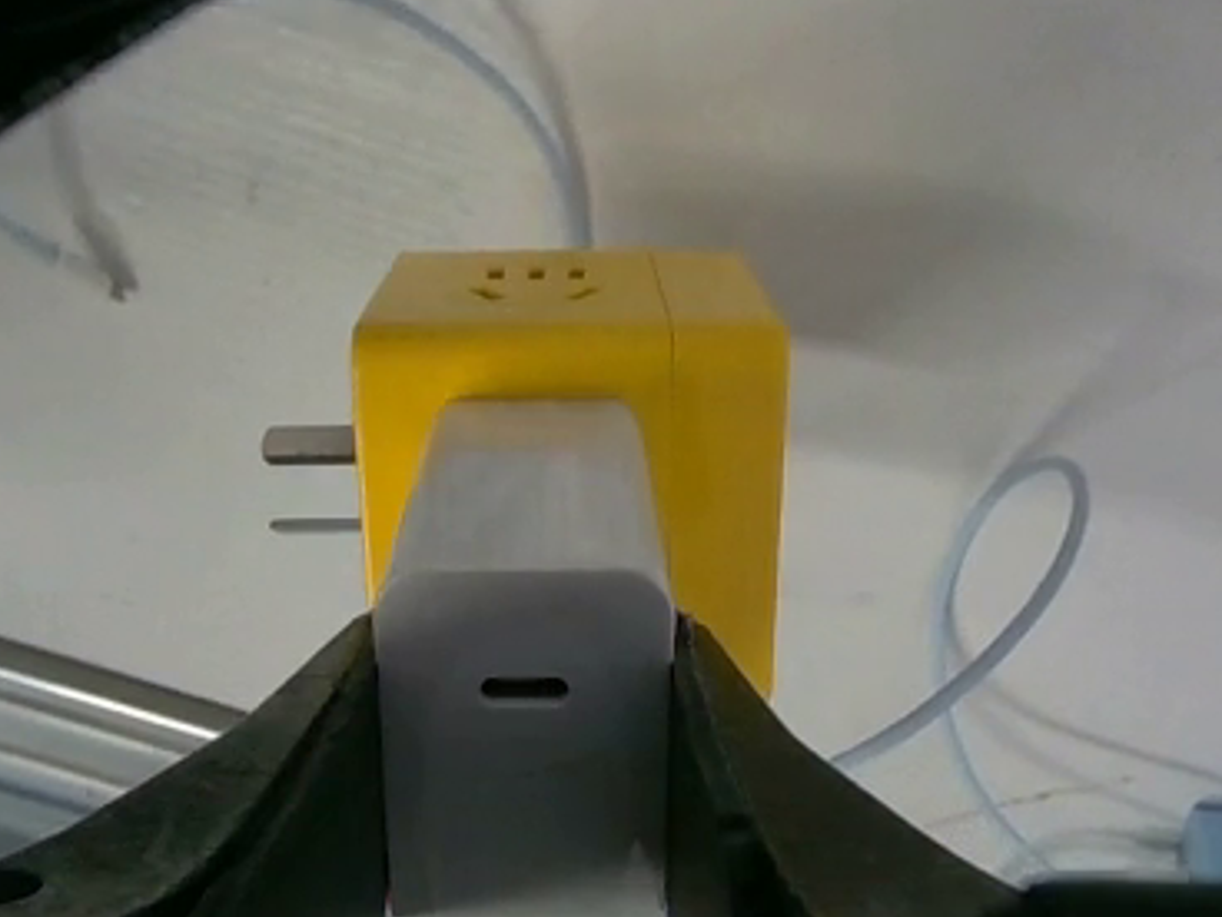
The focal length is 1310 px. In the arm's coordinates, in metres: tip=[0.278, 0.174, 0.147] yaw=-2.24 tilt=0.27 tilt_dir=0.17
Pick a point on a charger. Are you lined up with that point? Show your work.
Charger: pixel (526, 835)
Going straight down, the gripper lands at: (530, 641)
Error right in the image ≈ 0.006 m
Error up in the image ≈ 0.000 m
Image right, in the arm's axes = (cos(yaw), sin(yaw)) = (cos(-2.24), sin(-2.24)) = (-0.620, -0.784)
Image up, in the arm's axes = (-sin(yaw), cos(yaw)) = (0.784, -0.620)
Move = error right * image right + error up * image up = 0.006 * (-0.620, -0.784) + 0.000 * (0.784, -0.620) = (-0.004, -0.005) m
Target = tip + move = (0.278, 0.174) + (-0.004, -0.005) = (0.274, 0.169) m
Distance to move = sqrt((-0.004)^2 + (-0.005)^2) = 0.006 m
Lined up (within 0.02 m)? 0.006 < 0.02, so yes
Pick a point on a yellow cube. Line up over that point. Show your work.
Yellow cube: pixel (725, 460)
Going straight down, the gripper lands at: (530, 641)
Error right in the image ≈ 0.018 m
Error up in the image ≈ -0.001 m
Image right, in the arm's axes = (cos(yaw), sin(yaw)) = (cos(-2.24), sin(-2.24)) = (-0.620, -0.784)
Image up, in the arm's axes = (-sin(yaw), cos(yaw)) = (0.784, -0.620)
Move = error right * image right + error up * image up = 0.018 * (-0.620, -0.784) + (-0.001) * (0.784, -0.620) = (-0.012, -0.013) m
Target = tip + move = (0.278, 0.174) + (-0.012, -0.013) = (0.266, 0.161) m
Distance to move = sqrt((-0.012)^2 + (-0.013)^2) = 0.018 m
Lined up before the move (within 0.02 m)? 0.018 < 0.02, so yes
